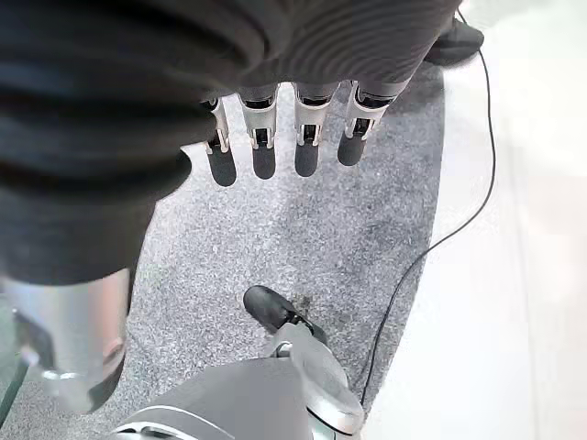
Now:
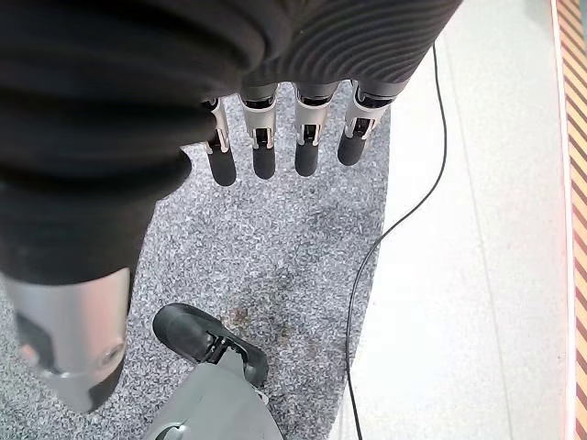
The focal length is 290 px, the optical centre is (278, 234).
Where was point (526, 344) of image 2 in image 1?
[561, 355]
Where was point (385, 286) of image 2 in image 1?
[429, 291]
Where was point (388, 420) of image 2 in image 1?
[425, 402]
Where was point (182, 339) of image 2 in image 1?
[264, 311]
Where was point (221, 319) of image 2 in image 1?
[292, 301]
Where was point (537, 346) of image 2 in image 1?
[571, 359]
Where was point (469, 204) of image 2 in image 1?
[513, 226]
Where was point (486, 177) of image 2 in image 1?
[532, 203]
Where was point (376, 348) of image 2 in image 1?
[418, 341]
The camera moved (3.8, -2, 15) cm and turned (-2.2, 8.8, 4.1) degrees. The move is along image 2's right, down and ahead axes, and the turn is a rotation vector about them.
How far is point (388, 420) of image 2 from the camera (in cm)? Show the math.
Same point in image 1: (425, 402)
Lens distortion: small
With the camera's turn undone = (425, 402) rotated by (2.2, -8.8, -4.1) degrees = (380, 369)
Shift in y = 369 − 420 = -51 px
Pixels from centre = 369 − 234 = 135 px
Depth = (focal length × move down − pixels from centre × move ahead) / shift = (290 × (-2) − 135 × 15) / (-51) = (-580 − 2025) / (-51) = -2605 / (-51) = 51.1 cm
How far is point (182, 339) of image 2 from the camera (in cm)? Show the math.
Same point in image 1: (264, 311)
Lens distortion: small
With the camera's turn undone = (264, 311) rotated by (2.2, -8.8, -4.1) degrees = (224, 303)
Shift in x = 224 − 182 = 42 px
Pixels from centre = 224 − 278 = -54 px
Depth = (focal length × move right − pixels from centre × move ahead) / shift = (290 × 3.8 − (-54) × 15) / 42 = (1102 − (-810)) / 42 = 1912 / 42 = 45.5 cm
